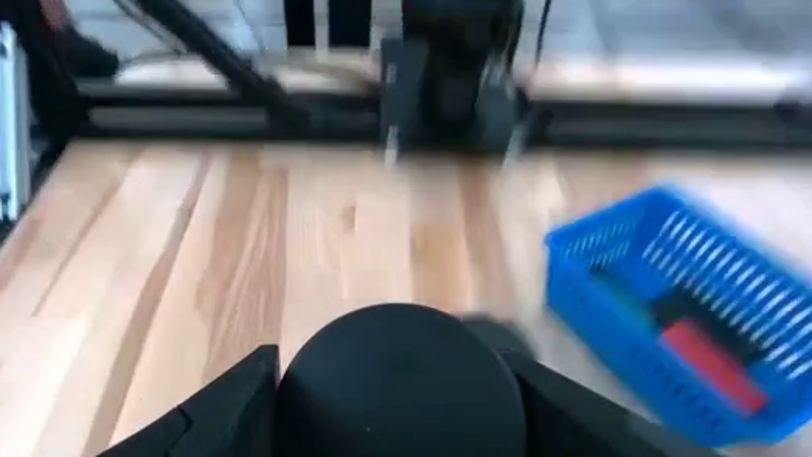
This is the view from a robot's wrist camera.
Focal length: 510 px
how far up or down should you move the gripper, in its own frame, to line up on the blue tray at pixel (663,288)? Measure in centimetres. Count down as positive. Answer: 7.2
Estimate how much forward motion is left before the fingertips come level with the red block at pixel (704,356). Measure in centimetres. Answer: 17.1
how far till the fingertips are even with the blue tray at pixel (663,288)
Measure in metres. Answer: 0.235
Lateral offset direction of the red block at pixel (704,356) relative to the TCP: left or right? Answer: right
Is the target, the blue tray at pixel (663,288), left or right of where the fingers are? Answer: right
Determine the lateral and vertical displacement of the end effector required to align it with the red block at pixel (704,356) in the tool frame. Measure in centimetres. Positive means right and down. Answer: (20.8, 9.2)
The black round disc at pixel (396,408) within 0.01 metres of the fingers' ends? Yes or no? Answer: No.
